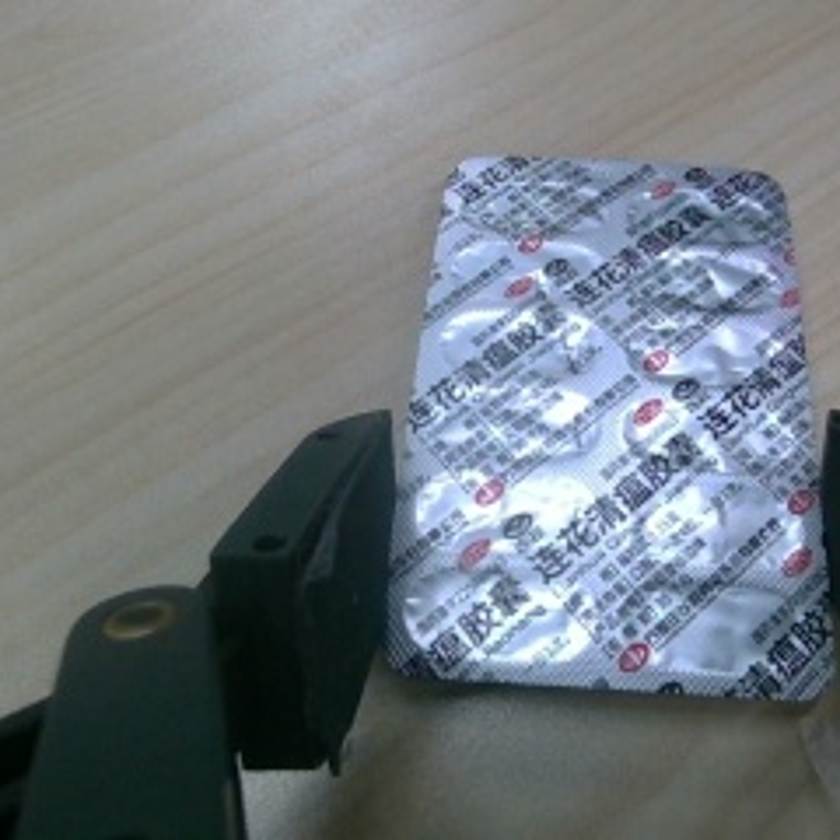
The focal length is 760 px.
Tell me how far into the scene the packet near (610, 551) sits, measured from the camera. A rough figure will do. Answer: 9 centimeters.
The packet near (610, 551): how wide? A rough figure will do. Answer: 5 centimeters.
